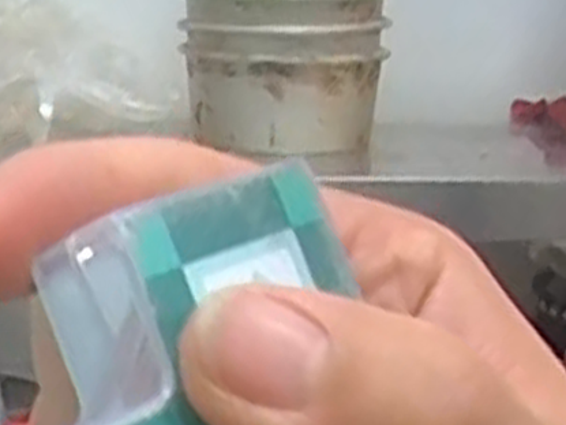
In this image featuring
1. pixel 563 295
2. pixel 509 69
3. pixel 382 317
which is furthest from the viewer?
pixel 563 295

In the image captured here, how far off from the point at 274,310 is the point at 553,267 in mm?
736

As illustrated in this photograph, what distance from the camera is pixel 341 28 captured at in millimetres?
740

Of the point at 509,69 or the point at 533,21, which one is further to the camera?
the point at 509,69

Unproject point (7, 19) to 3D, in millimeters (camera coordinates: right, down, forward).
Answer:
(-238, -167, 932)

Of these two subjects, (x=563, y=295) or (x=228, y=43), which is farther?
(x=563, y=295)

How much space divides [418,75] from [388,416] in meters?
0.661

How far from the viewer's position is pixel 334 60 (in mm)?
766

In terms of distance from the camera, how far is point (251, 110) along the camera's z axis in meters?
0.802

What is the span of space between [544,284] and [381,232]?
73.8 centimetres

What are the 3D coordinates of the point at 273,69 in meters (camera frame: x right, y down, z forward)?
(-0.007, -0.102, 0.778)

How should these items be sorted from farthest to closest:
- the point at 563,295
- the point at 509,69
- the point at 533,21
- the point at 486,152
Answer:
the point at 563,295
the point at 486,152
the point at 509,69
the point at 533,21

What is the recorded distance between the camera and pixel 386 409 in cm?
12.5

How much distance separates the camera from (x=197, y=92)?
32.71 inches

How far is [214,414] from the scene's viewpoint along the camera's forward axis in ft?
0.408

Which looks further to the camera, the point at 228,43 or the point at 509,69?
the point at 228,43

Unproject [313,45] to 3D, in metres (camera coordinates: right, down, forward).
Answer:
(0.021, -0.115, 0.755)

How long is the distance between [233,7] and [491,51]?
0.202 metres

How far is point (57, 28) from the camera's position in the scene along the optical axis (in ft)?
3.121

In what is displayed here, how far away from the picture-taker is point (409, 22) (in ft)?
2.397

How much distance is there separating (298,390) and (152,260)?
0.92 inches

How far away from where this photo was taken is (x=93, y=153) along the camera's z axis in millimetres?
145
